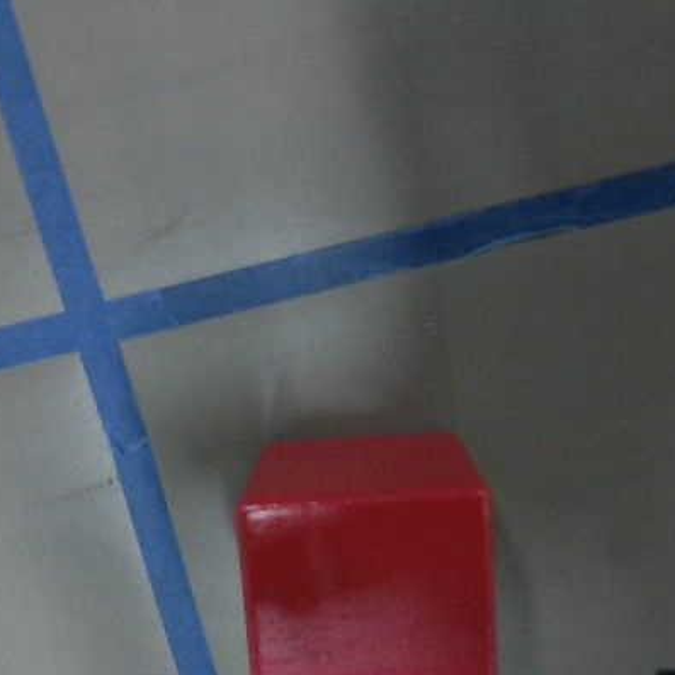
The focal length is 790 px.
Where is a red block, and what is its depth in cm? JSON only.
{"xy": [366, 538], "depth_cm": 15.2}
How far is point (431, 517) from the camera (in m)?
0.15
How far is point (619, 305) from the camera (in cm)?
18.8
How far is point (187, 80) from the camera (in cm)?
17.9
